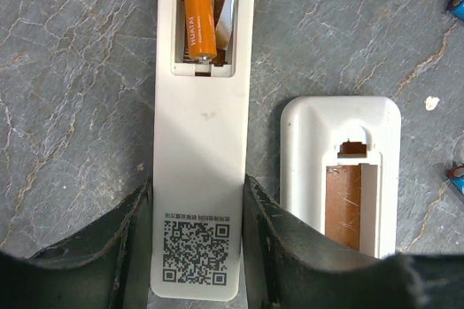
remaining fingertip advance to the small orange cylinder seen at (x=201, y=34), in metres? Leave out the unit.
0.030
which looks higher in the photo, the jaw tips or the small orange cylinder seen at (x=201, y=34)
the small orange cylinder seen at (x=201, y=34)
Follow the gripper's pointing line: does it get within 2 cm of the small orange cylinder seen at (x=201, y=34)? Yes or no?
no
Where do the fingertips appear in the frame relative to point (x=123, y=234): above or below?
above
